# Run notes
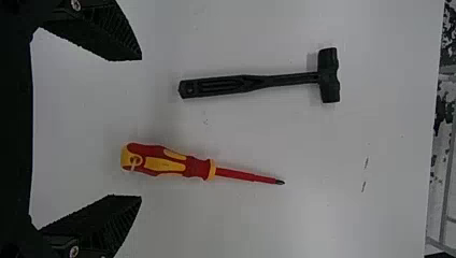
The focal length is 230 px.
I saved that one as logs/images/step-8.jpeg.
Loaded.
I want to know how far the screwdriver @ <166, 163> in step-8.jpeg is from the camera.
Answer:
9.4 inches
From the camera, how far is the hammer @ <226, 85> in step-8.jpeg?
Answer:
10.4 inches
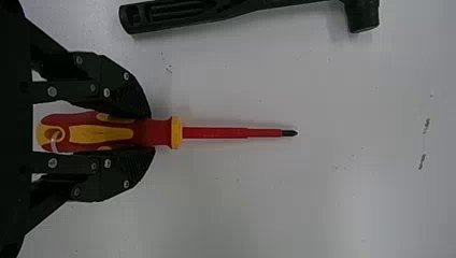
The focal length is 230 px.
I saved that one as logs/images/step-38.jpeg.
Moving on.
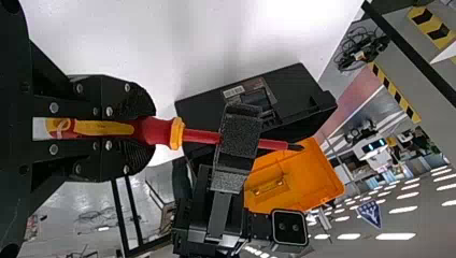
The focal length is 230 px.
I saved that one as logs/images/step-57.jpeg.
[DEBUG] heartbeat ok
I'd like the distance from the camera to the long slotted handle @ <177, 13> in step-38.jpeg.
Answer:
6.8 inches
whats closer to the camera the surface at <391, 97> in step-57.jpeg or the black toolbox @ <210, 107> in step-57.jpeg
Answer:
the black toolbox @ <210, 107> in step-57.jpeg
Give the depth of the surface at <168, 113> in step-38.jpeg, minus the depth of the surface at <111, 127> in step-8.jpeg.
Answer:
-2.1 inches
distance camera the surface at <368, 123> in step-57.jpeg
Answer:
197.5 inches
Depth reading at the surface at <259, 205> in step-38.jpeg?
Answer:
8.5 inches
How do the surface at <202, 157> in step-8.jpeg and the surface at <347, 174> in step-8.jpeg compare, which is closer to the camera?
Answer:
the surface at <202, 157> in step-8.jpeg
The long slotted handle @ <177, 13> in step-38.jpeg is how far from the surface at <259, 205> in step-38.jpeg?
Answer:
6.9 inches
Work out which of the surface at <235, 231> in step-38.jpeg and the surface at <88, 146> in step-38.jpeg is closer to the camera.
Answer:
the surface at <88, 146> in step-38.jpeg
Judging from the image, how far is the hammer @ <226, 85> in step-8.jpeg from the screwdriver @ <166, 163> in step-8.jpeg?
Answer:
4.3 inches
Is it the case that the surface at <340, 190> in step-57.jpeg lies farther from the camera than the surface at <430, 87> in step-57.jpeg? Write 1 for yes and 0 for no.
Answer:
0
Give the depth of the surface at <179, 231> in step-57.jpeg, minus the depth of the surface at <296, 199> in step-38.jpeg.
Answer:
3.1 inches
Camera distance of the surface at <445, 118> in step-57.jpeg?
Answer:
78.4 inches
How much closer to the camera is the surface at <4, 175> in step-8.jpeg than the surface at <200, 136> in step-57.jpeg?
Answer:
3.1 inches
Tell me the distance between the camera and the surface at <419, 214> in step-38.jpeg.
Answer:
9.3 inches
